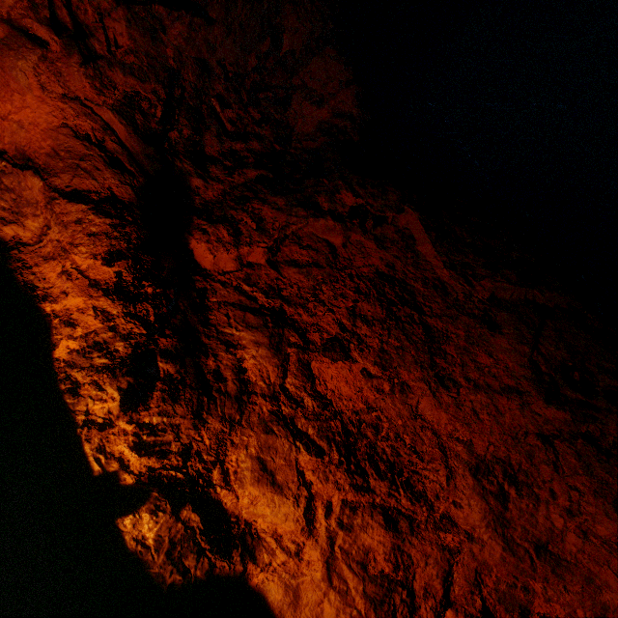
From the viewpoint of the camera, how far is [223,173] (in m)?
2.50

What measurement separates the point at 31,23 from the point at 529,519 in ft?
12.4

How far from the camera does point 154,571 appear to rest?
1563 mm

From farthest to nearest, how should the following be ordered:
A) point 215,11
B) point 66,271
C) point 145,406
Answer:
point 215,11
point 66,271
point 145,406

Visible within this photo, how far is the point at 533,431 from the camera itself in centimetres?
183

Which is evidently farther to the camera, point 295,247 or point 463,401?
point 295,247

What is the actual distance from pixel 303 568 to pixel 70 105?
3028mm

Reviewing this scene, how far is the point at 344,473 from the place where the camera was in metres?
1.90

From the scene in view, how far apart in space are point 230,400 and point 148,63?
2.31m

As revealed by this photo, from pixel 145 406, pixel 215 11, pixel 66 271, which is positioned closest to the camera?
pixel 145 406

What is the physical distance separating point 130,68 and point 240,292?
5.31ft

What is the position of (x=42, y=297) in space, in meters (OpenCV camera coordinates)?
(-1.66, -0.07, 1.93)

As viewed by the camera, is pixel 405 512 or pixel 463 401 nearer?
pixel 405 512

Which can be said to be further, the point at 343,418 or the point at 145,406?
the point at 343,418

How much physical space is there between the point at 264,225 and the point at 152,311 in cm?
104

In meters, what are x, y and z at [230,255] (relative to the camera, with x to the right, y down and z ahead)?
(-0.59, -0.40, 2.30)

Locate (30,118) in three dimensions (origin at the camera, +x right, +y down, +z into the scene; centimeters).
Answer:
(-162, -111, 180)

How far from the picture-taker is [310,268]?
2.27 metres

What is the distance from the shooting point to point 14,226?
2.04 m

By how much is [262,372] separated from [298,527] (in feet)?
3.07

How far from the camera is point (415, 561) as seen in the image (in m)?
1.70

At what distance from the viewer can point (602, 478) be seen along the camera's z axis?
5.39 feet

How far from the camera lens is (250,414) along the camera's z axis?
195 cm
